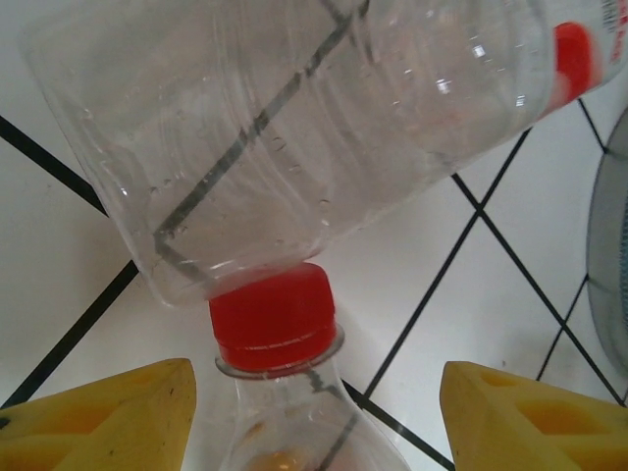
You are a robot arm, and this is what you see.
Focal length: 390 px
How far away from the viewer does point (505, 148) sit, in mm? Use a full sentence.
The z-distance from the camera to point (505, 148) is 187 millimetres.

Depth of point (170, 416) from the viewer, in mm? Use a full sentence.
The camera is separated from point (170, 416) by 80 millimetres.

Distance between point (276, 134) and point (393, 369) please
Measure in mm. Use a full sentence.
The real-world distance between point (276, 134) and point (393, 369) is approximately 104 millimetres.

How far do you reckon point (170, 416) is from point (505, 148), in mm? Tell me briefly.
Straight-line distance, point (170, 416) to point (505, 148): 182 millimetres.

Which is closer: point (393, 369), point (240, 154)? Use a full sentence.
Of point (240, 154) and point (393, 369), the one nearer the lens is point (240, 154).

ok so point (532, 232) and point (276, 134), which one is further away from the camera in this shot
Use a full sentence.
Between point (532, 232) and point (276, 134), the greater distance from the camera belongs to point (532, 232).

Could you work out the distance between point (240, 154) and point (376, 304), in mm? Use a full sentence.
Point (240, 154) and point (376, 304) sit about 78 millimetres from each other.

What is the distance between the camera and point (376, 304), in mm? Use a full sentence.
In camera coordinates, point (376, 304) has a depth of 154 millimetres.

